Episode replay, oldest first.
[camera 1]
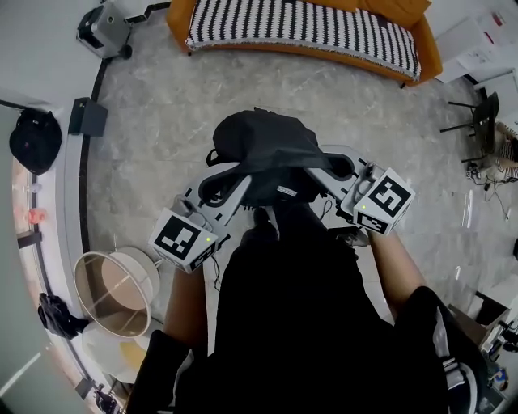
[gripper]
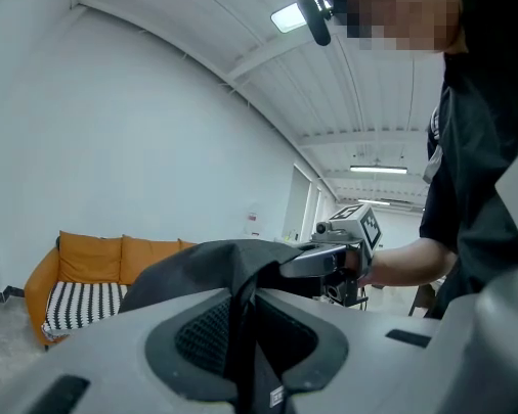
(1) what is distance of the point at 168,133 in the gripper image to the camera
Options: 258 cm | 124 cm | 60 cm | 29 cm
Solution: 124 cm
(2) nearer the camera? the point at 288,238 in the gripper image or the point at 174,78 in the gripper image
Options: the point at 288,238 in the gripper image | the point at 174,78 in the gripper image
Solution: the point at 174,78 in the gripper image
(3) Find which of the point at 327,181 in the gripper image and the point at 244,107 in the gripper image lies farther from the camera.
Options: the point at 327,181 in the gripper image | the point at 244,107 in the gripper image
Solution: the point at 327,181 in the gripper image
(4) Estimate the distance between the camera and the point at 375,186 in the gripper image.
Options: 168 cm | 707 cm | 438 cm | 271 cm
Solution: 438 cm
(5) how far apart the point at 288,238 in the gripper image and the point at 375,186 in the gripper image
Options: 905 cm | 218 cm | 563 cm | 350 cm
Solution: 350 cm
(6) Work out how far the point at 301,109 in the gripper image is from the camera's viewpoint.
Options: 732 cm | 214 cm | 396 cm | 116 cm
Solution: 214 cm
